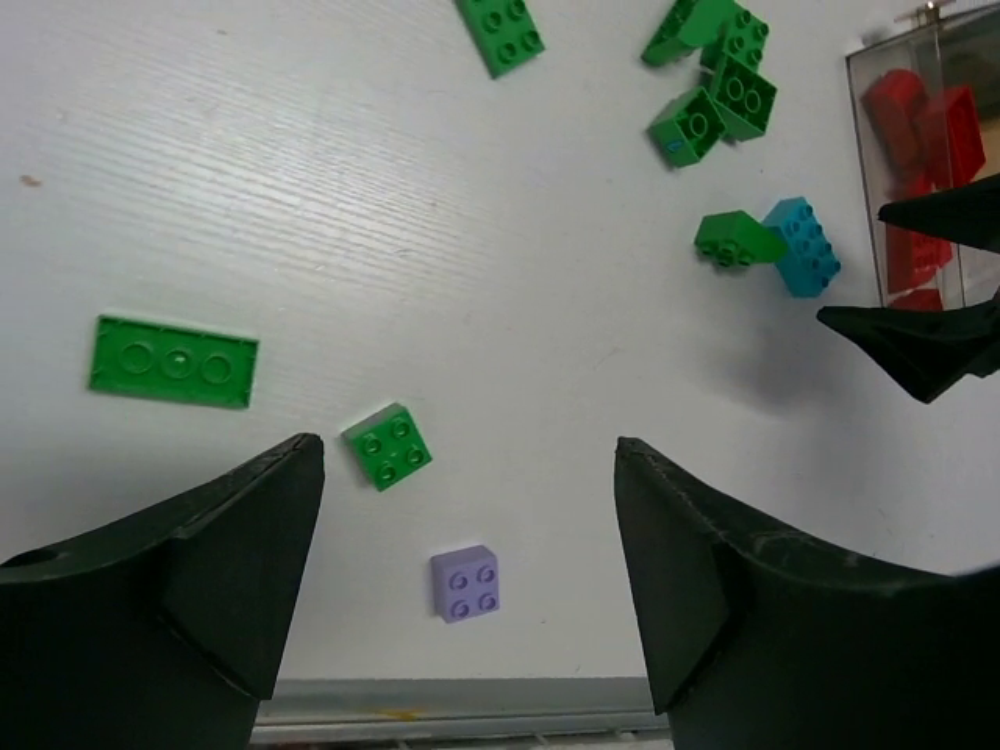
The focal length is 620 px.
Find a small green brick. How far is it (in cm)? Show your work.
Location: (386, 444)
Opposite edges: (371, 415), (405, 475)
Apparent span = sqrt((405 - 371)^2 + (475 - 415)^2) = 69 px
True span: about 3.4 cm
Distance = focal length * true span / apparent span = 620 * 3.4 / 69 = 30.6 cm
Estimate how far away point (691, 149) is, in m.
0.357
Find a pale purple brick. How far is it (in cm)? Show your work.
Location: (466, 578)
Opposite edges: (460, 550), (470, 616)
Apparent span = sqrt((470 - 460)^2 + (616 - 550)^2) = 67 px
True span: about 3.5 cm
Distance = focal length * true span / apparent span = 620 * 3.5 / 67 = 32.4 cm
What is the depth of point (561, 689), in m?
0.388
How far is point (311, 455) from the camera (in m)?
0.143
